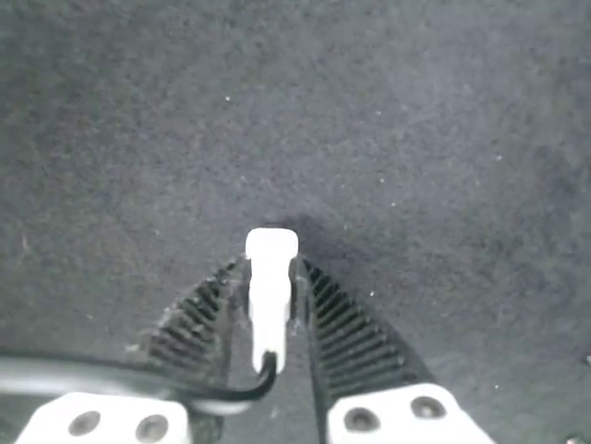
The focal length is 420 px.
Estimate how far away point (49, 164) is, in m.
0.114
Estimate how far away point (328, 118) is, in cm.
10.5
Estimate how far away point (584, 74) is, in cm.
9.7
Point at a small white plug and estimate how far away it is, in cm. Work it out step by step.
Pixel: (271, 306)
Edges: (271, 228), (271, 351)
Apparent size = 351 - 228 = 123 px
Real size ≈ 3.5 cm
Depth = focal length * real size / apparent size = 420 * 3.5 / 123 = 12.0 cm
